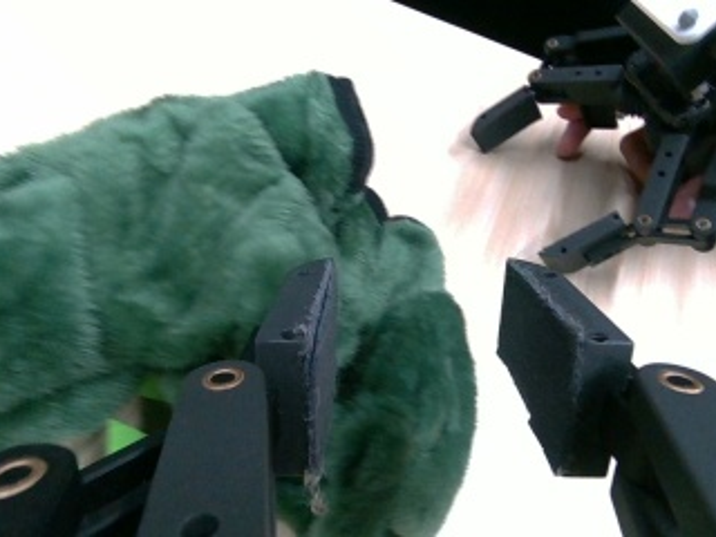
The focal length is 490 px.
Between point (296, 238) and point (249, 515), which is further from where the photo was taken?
point (296, 238)

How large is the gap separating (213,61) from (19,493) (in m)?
0.303

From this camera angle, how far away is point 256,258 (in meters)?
0.129

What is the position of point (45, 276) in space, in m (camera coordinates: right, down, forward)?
(-0.081, 0.002, 0.128)

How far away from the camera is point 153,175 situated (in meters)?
0.144

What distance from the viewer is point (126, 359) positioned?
140 mm

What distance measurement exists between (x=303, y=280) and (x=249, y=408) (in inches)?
1.38

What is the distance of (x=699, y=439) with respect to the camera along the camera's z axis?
2.18 inches

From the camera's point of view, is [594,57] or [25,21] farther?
[25,21]

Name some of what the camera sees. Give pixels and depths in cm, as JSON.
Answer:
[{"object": "fleece", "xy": [126, 245], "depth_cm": 13.8}]

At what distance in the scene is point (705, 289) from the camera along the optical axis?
0.842 feet

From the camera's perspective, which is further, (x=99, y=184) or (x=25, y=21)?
(x=25, y=21)

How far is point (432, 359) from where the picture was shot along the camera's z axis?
149 mm

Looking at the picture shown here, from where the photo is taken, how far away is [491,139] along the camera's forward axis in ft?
0.933

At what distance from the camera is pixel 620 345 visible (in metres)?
0.071

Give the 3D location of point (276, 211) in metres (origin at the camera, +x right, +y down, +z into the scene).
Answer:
(-0.023, -0.016, 0.139)

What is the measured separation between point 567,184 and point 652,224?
87 mm

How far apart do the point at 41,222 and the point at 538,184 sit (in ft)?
0.818
